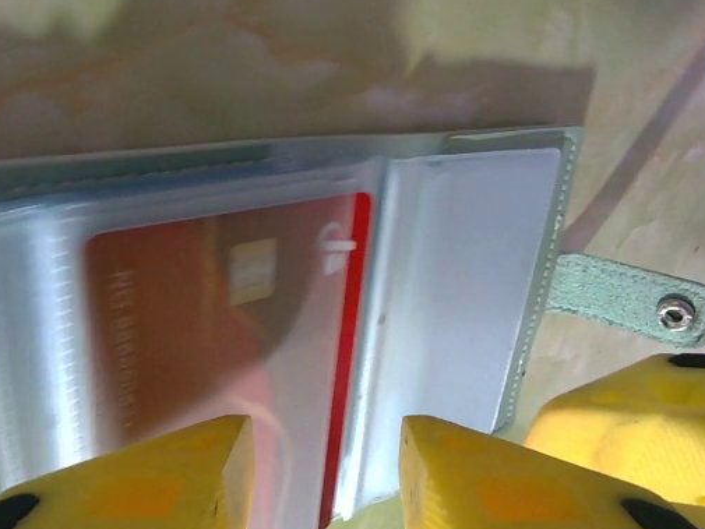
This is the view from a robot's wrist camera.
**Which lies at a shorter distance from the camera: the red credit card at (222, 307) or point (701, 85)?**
The red credit card at (222, 307).

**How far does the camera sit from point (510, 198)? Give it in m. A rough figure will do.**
0.14 m.

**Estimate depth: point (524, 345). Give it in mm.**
177 mm.

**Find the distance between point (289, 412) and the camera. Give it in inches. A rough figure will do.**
4 in.

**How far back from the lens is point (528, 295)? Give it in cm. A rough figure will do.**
17 cm.

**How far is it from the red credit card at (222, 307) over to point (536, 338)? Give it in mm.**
140 mm.

